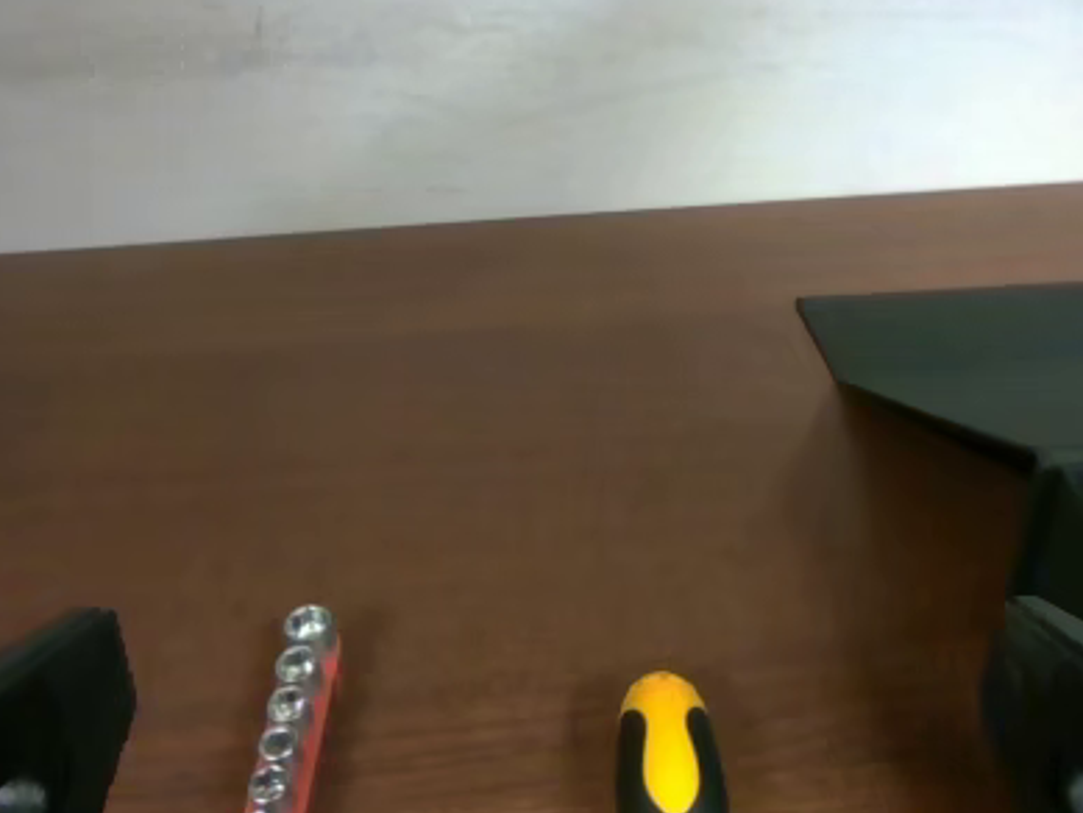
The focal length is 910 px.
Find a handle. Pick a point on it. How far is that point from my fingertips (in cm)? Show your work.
Where the fingertips would meet: at (553, 651), depth ≈ 9.5 cm
Handle: at (666, 758), depth ≈ 23.4 cm
Ahead = object depth − fingertip depth = 23.4 − 9.5 = 13.9 cm
Right of the fingertips ≈ 2.8 cm
Down from the fingertips ≈ 7.7 cm
Total distance = √(ahead² + right² + down²) = √(13.9² + 2.8² + 7.7²) = 16.1 cm
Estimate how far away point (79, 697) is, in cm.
8.5
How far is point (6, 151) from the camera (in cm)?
55.8
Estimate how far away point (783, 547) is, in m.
0.34
